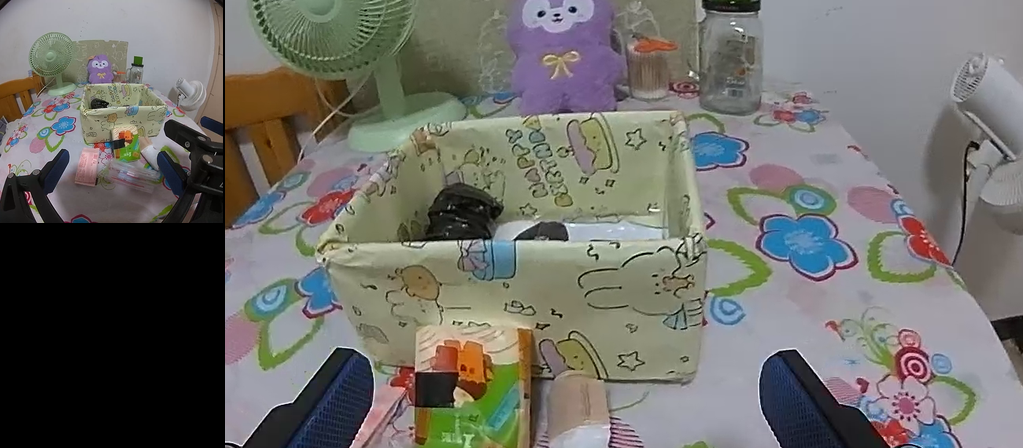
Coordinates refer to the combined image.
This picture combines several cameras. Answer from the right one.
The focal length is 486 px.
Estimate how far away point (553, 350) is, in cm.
24.6
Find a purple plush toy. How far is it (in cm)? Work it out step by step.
Pixel: (565, 38)
Edges: (509, 44), (613, 33)
Span in pixels = √((613 - 509)² + (44 - 33)²) = 105 px
True span ≈ 13.2 cm
Distance = focal length · true span / span in pixels = 486 · 13.2 / 105 = 61.1 cm
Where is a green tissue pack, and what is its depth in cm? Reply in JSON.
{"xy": [472, 399], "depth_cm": 21.4}
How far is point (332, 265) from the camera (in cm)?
22.6
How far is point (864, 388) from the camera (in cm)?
22.5
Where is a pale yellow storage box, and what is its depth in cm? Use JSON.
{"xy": [523, 285], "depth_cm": 22.1}
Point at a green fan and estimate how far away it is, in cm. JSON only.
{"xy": [338, 2], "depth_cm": 44.2}
